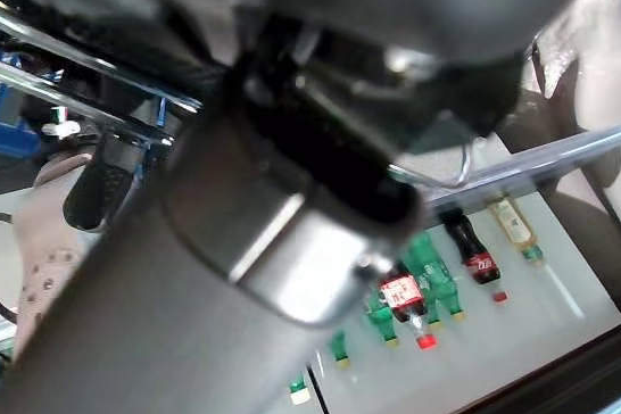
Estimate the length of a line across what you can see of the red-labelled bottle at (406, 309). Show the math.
Real size ≈ 5.4 cm
Endpoints: (396, 317), (423, 299)
Size in pixels = sqrt((423 - 396)^2 + (317 - 299)^2) = 32 px
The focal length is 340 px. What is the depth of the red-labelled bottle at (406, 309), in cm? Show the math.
Depth = focal length * real size / size in pixels = 340 * 5.4 / 32 = 57.4 cm
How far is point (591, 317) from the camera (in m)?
0.774
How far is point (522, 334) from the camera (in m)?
0.755
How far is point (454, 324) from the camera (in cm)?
76.1
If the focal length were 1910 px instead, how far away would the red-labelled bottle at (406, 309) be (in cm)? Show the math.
Depth = focal length * real size / size in pixels = 1910 * 5.4 / 32 = 322.3 cm
